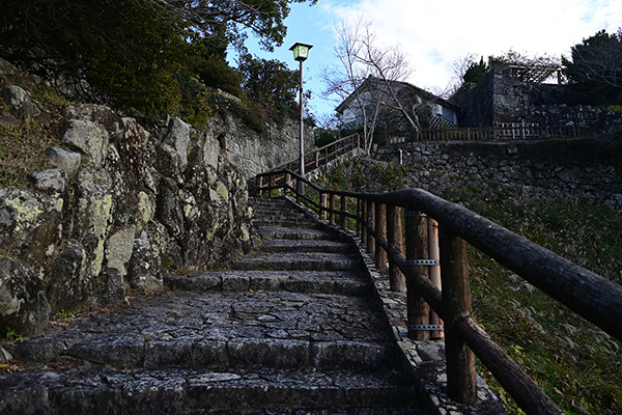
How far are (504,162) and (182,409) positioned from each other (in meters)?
19.4

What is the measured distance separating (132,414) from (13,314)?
1.06 m

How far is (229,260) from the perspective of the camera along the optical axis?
16.7 ft

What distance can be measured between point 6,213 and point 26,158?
0.55 meters

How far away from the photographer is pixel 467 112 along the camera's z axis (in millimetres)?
28719

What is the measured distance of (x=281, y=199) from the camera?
37.1 feet

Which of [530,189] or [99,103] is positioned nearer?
[99,103]

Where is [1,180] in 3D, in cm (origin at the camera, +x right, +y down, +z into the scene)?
(-213, -19, 261)

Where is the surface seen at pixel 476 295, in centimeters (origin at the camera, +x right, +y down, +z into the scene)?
(232, 123, 533)

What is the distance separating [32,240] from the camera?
2576 mm

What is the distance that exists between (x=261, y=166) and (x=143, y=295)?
1363 centimetres

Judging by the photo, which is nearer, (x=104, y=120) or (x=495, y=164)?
(x=104, y=120)

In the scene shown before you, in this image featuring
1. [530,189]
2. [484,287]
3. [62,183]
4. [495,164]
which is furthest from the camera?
[495,164]

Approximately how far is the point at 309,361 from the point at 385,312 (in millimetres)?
770

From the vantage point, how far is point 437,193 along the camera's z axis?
47.7ft

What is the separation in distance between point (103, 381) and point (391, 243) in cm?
224

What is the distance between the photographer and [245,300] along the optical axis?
3648 mm

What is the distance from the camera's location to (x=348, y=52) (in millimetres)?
21969

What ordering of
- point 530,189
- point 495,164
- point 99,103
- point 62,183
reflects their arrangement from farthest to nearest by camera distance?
point 495,164 → point 530,189 → point 99,103 → point 62,183

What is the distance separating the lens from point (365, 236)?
5590mm

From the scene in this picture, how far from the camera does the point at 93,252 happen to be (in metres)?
3.10

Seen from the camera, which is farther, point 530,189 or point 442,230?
point 530,189

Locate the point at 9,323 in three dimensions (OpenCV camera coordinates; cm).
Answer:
(-184, 71, 232)
